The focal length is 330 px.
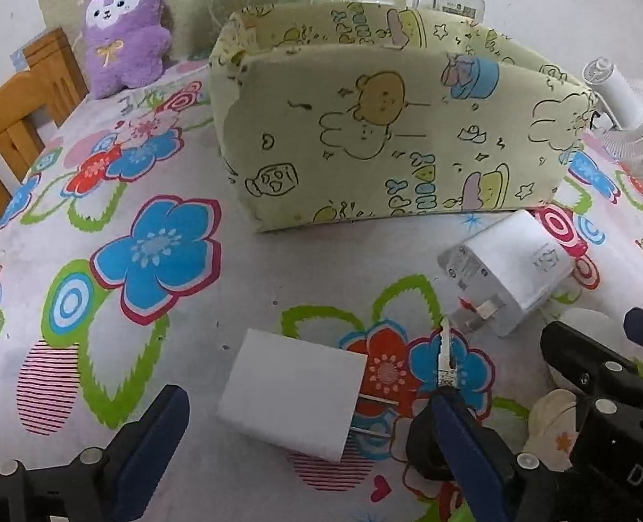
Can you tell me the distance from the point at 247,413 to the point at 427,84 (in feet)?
0.45

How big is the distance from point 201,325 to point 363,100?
120 mm

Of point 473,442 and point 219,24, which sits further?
point 219,24

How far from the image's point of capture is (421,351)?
135mm

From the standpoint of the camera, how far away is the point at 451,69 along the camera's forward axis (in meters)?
0.10

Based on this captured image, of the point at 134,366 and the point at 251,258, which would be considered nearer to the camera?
the point at 134,366

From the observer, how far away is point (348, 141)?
13.1cm

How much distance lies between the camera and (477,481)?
0.207 ft

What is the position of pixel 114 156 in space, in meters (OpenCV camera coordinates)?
(-0.184, -0.100, 0.243)

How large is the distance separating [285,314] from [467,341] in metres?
0.09

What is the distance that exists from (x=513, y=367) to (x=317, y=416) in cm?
9.7

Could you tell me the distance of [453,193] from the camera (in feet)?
0.54

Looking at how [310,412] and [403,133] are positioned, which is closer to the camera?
[310,412]

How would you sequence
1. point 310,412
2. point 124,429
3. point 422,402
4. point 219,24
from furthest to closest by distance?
point 219,24 > point 422,402 > point 310,412 > point 124,429

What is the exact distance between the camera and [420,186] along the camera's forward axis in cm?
15.8

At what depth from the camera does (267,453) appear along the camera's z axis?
0.360 feet

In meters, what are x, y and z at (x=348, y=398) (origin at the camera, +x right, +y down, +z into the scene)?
(0.009, 0.045, 0.100)

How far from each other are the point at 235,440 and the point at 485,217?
18.2 cm

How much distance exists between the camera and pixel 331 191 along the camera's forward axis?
15.4cm

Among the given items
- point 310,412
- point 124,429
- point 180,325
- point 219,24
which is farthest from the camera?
point 219,24

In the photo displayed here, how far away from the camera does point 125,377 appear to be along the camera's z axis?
127mm

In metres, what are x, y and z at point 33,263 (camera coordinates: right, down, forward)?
(-0.211, -0.006, 0.172)

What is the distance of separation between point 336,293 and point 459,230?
0.08 meters
